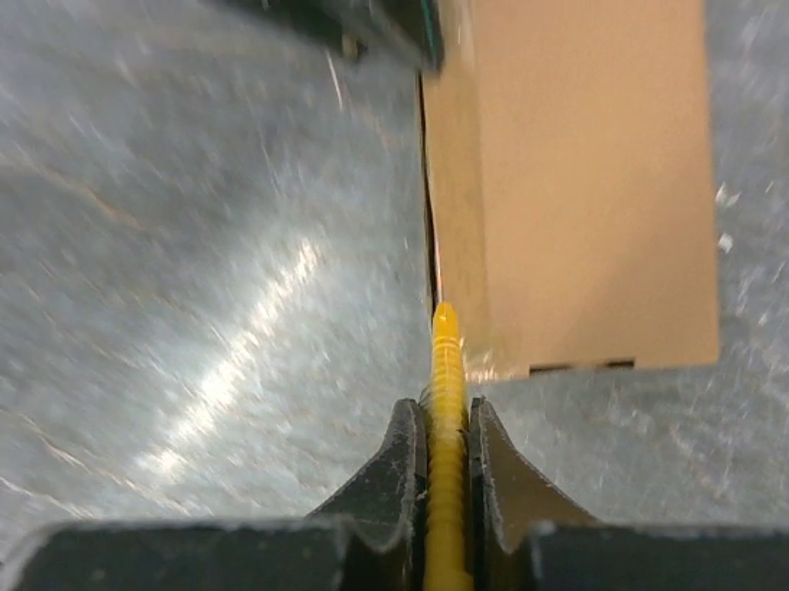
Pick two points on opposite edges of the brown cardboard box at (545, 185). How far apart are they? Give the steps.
True size: about 13.1 cm
Opposite edges: (430, 192), (710, 176)
Size in pixels = sqrt((710 - 430)^2 + (192 - 176)^2) = 280 px
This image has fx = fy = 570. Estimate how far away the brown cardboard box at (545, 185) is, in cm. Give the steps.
Depth = focal length * true size / size in pixels = 570 * 13.1 / 280 = 26.7 cm
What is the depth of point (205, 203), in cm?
28.1
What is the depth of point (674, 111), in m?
0.259
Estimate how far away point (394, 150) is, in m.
0.285
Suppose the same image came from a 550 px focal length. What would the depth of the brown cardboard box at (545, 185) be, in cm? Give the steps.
Depth = focal length * true size / size in pixels = 550 * 13.1 / 280 = 25.7 cm
